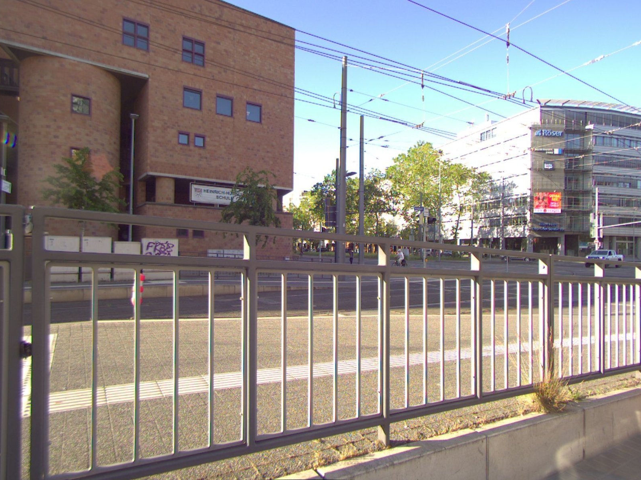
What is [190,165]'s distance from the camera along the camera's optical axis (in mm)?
29377

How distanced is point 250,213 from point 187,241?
21.8ft

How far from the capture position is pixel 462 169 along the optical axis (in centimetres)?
6630

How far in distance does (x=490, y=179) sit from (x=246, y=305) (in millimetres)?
64381

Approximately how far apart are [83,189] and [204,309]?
53.8ft

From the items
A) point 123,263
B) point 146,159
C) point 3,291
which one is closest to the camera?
point 3,291

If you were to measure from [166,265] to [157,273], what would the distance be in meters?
0.38

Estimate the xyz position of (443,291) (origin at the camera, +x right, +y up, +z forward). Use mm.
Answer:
(3773, -1536, 12282)

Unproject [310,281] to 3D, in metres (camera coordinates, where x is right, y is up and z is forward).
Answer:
(-0.38, -1.43, 13.98)

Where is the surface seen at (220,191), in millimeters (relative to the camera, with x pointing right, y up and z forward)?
(-7924, 3653, 30927)

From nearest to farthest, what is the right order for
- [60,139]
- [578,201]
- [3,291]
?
1. [3,291]
2. [60,139]
3. [578,201]

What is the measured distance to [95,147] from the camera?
85.3 ft

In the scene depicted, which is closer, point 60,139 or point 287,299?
point 287,299

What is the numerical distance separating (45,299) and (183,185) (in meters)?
26.2

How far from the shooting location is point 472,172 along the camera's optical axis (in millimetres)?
64417

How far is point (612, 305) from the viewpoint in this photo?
3218 mm

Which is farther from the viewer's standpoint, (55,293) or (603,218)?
(603,218)

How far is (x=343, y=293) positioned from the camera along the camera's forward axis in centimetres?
1171

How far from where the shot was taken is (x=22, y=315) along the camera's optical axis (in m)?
7.37

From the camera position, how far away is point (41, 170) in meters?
24.3

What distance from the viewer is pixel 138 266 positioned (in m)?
13.1

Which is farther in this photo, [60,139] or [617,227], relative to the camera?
[617,227]

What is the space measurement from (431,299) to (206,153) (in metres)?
24.1
